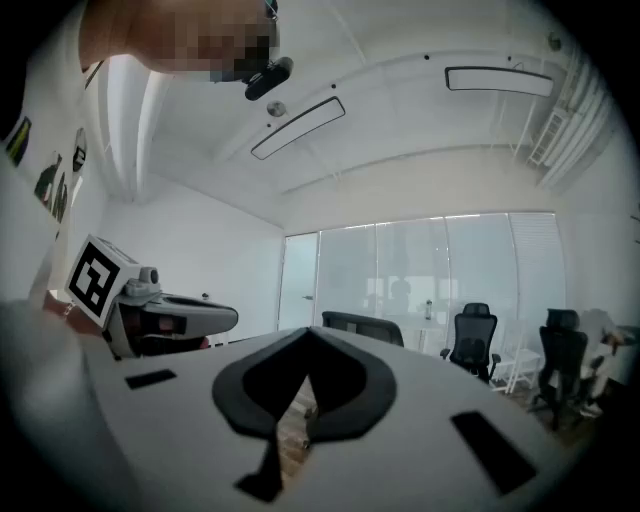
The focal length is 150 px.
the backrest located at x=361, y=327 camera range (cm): 49
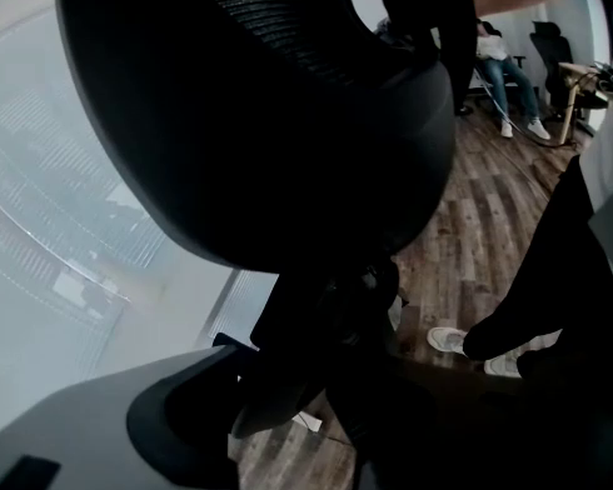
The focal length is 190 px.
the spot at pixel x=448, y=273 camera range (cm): 99
